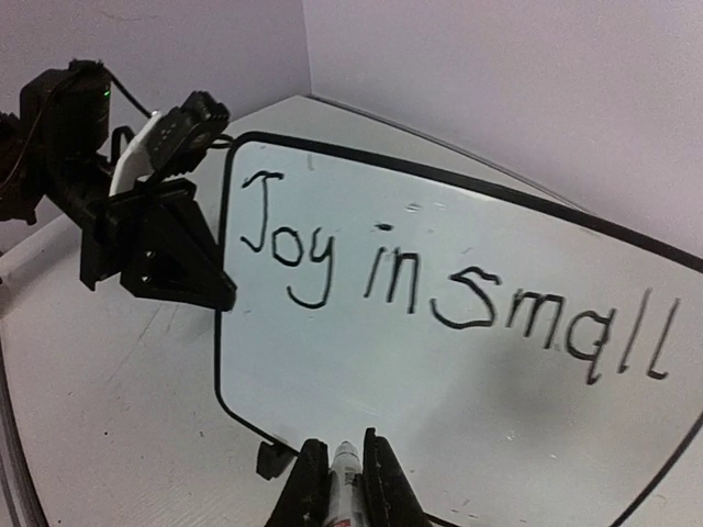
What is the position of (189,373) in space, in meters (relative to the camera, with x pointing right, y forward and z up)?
(-0.144, 0.325, -0.103)

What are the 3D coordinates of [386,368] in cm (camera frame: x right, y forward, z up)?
(2.3, 19.2, -5.5)

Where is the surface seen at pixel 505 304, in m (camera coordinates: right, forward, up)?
(0.072, 0.156, -0.018)

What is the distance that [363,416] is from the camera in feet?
0.682

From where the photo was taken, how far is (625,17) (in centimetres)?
29.8

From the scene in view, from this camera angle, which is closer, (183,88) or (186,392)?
(186,392)

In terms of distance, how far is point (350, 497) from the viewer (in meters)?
0.067

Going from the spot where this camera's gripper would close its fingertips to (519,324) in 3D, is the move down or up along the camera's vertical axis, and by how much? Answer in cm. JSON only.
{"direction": "up", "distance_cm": 2.4}

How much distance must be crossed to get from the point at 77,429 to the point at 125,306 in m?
0.153

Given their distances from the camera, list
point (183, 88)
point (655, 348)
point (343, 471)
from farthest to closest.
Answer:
point (183, 88), point (655, 348), point (343, 471)

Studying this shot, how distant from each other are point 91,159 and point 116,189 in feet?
0.174

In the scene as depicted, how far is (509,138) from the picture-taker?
0.532 m

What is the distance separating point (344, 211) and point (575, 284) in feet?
0.364

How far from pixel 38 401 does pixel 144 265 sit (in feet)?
0.827

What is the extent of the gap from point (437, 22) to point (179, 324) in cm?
56.4

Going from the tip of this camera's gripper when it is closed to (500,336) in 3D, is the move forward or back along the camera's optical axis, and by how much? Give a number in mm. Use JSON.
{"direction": "forward", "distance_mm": 66}

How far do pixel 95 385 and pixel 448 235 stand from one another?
1.185 ft

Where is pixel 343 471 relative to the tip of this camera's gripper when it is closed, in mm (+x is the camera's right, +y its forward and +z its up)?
(-2, -18, 5)

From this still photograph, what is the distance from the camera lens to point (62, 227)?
1.666 ft

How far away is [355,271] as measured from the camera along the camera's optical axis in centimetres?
18.7

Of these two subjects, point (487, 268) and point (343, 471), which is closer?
point (343, 471)

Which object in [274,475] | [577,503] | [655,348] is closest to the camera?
[655,348]

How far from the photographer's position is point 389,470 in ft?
0.241

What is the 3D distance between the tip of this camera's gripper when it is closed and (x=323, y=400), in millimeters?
129

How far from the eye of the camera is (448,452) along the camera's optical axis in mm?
187

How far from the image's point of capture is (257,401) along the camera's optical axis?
248mm
